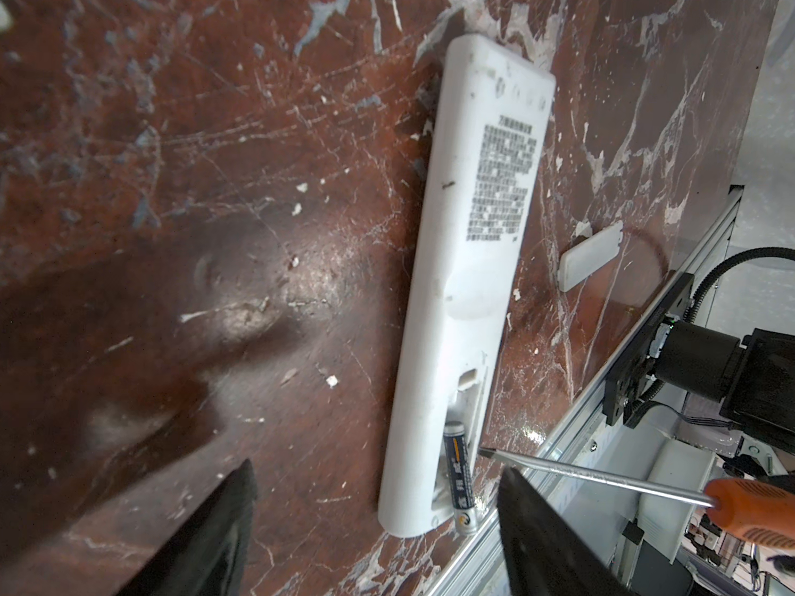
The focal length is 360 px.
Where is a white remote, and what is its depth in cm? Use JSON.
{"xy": [495, 92], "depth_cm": 11.4}
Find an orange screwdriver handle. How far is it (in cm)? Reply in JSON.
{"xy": [771, 518], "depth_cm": 14.2}
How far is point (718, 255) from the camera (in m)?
0.537
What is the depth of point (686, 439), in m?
0.694
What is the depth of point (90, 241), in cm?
7.7
